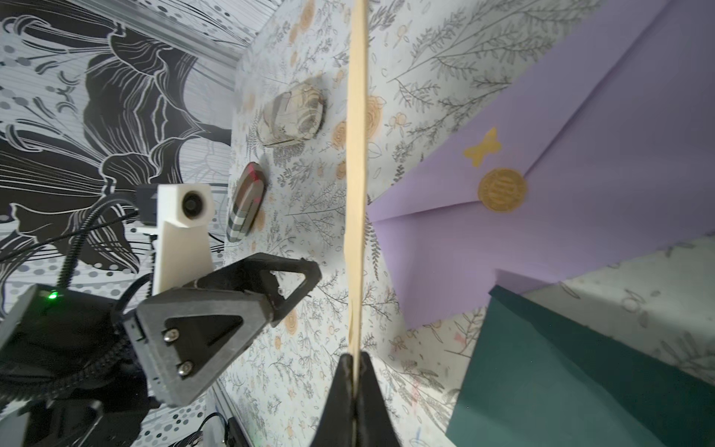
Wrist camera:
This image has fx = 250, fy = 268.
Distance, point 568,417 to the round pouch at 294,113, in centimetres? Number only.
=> 33.0
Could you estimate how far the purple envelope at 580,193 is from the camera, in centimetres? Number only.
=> 13.1
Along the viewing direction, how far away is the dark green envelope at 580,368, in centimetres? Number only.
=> 12.7
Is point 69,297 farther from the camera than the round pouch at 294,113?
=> no
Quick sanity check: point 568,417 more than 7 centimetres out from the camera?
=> yes
